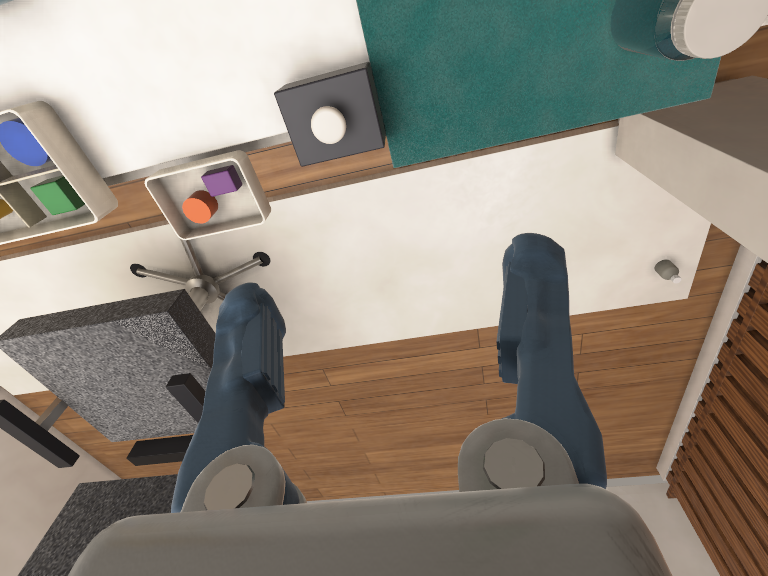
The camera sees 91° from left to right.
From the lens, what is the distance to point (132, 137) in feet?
1.541

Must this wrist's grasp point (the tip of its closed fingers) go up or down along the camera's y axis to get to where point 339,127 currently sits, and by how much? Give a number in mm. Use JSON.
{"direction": "up", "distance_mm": 163}

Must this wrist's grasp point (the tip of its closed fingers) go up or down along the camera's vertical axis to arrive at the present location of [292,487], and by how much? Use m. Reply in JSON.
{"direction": "down", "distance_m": 0.041}

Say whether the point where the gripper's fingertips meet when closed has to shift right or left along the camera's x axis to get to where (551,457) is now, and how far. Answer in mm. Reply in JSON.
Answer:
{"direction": "right", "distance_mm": 26}

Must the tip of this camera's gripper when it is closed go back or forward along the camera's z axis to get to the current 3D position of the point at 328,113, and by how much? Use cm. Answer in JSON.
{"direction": "forward", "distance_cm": 25.5}

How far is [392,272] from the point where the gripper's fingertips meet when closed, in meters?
1.298

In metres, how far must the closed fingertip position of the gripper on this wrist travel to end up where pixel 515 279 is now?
0.042

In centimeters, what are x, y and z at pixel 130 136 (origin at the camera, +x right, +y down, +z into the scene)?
(-31.6, -18.9, 46.9)

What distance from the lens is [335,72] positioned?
40.0 cm

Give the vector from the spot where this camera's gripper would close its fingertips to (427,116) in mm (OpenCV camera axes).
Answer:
(50, -198, 315)

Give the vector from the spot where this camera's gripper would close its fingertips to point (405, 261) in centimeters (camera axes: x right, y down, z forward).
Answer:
(7.9, -9.7, 126.5)

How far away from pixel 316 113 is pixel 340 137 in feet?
0.106

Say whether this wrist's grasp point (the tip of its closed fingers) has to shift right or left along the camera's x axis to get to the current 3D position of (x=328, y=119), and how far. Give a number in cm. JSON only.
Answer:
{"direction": "left", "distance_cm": 5.7}

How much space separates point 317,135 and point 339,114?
0.031m

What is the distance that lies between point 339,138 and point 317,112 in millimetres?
32

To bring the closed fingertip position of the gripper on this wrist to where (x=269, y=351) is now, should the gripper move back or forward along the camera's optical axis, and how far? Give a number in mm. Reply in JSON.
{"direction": "back", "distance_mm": 20}

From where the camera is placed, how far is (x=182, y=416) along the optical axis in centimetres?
114.8

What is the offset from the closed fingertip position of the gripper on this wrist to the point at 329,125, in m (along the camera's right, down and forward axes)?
(-0.056, -0.165, 0.262)

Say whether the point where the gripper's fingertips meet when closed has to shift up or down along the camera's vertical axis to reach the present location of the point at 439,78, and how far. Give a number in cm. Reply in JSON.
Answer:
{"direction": "up", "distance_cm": 22.9}

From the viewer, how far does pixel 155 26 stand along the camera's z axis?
39.9cm
